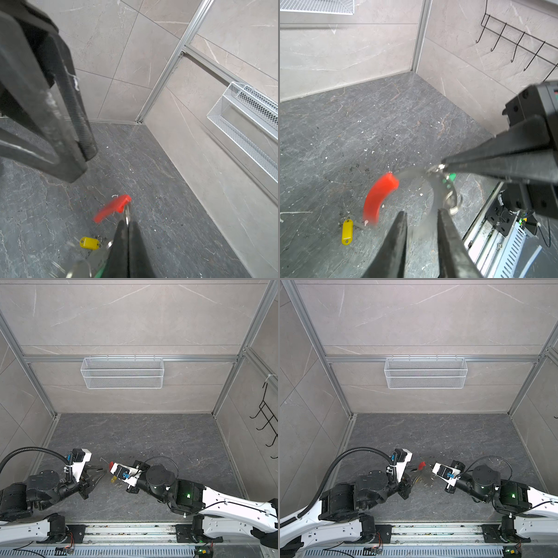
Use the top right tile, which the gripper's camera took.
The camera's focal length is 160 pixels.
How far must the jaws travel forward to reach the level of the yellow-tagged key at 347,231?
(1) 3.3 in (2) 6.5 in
(2) 6.5 in
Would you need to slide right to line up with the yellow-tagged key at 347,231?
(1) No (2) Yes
(1) No
